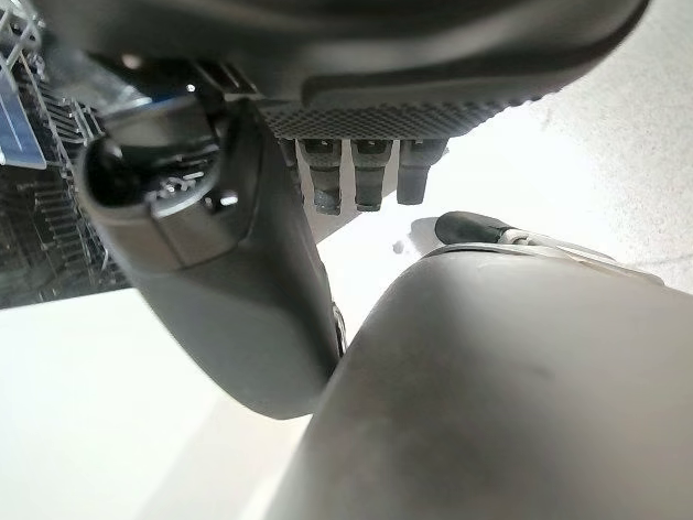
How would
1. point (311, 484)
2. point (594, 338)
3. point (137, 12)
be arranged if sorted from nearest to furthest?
point (137, 12) < point (311, 484) < point (594, 338)

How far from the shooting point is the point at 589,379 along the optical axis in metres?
0.076

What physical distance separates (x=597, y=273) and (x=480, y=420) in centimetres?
9.0

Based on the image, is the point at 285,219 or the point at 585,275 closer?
the point at 285,219

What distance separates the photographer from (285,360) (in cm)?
8.0

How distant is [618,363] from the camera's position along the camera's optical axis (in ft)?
0.268

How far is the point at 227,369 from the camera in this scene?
3.11 inches

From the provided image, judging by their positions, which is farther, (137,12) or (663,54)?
(663,54)

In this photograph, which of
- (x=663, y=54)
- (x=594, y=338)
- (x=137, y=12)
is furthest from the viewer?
(x=663, y=54)

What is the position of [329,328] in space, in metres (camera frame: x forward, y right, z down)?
(0.085, -0.004, 0.018)

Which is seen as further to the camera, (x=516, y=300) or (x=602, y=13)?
(x=516, y=300)

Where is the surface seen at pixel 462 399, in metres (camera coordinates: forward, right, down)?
(0.072, 0.025, 0.030)

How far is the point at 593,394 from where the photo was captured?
71 millimetres

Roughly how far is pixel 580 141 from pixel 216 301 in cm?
67.3

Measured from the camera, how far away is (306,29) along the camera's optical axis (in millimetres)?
46

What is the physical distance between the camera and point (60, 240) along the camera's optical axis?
406 millimetres

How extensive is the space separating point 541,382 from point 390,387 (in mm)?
34

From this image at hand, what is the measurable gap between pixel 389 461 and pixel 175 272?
0.052 metres

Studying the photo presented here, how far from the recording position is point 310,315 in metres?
0.074

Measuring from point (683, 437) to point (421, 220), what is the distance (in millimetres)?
561

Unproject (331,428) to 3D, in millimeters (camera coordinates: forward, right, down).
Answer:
(74, -3, 38)

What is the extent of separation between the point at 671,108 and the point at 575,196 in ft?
0.606

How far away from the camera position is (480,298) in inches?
3.97
